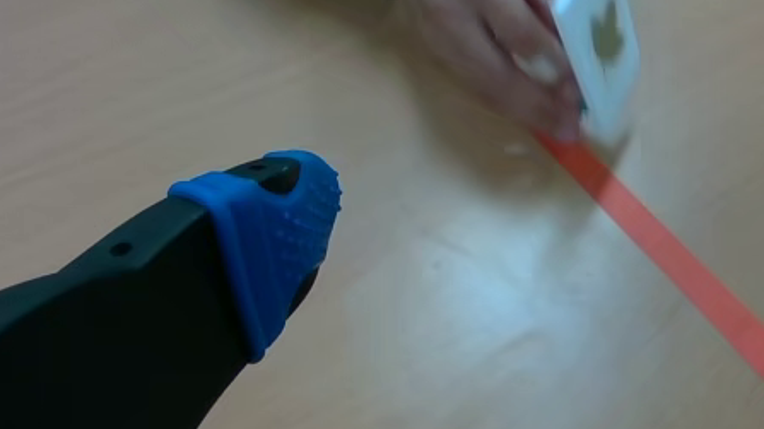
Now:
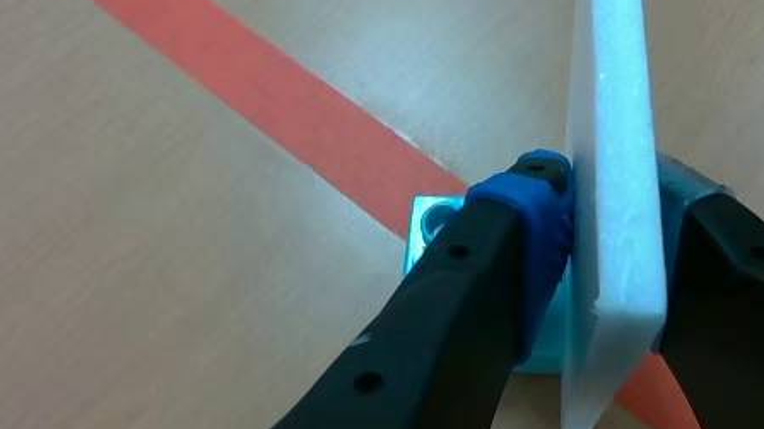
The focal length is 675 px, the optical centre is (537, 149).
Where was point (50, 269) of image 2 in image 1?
[446, 146]
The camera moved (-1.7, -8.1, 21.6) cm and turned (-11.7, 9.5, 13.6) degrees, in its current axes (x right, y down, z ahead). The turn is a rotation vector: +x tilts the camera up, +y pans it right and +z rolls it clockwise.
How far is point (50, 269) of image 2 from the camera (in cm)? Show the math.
Match in image 1: (446, 146)
Lens distortion: small
Without the rotation = (446, 146) rotated by (11.7, -9.5, -13.6) degrees = (311, 41)
Disparity in x = 311 − 50 = 261 px
Pixels from centre = 311 − 537 = -226 px
Depth = (focal length × move right − pixels from centre × move ahead) / disparity = (675 × (-1.7) − (-226) × 21.6) / 261 = (-1147.5 − (-4881.6)) / 261 = 3734.1 / 261 = 14.3 cm
